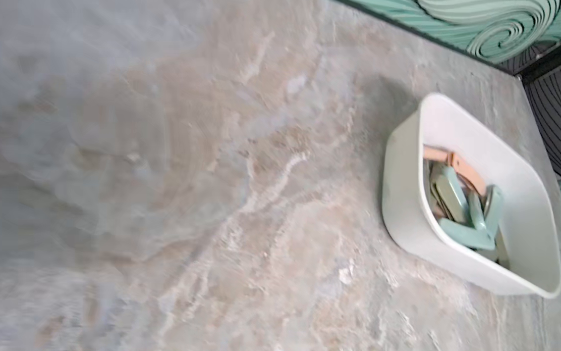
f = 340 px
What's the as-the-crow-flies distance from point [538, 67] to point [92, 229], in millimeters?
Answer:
Around 846 mm
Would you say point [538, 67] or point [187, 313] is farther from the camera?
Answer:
Point [538, 67]
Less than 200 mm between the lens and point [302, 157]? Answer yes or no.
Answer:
No
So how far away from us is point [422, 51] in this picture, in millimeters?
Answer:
Around 505 mm
